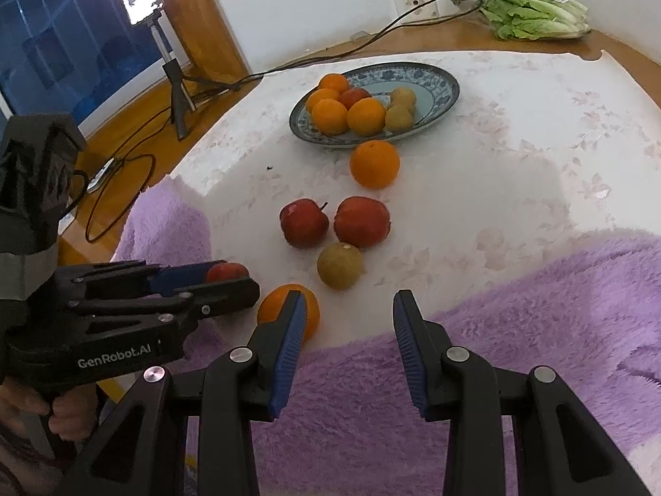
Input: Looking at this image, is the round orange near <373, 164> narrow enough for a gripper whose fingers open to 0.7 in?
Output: No.
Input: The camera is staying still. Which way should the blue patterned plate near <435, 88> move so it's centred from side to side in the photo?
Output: Left.
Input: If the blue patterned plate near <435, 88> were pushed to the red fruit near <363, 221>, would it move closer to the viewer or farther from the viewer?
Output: Closer.
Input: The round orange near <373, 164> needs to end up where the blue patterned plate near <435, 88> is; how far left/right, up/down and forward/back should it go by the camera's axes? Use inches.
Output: Right by 2.9 in, up by 4.0 in, forward by 3.3 in.
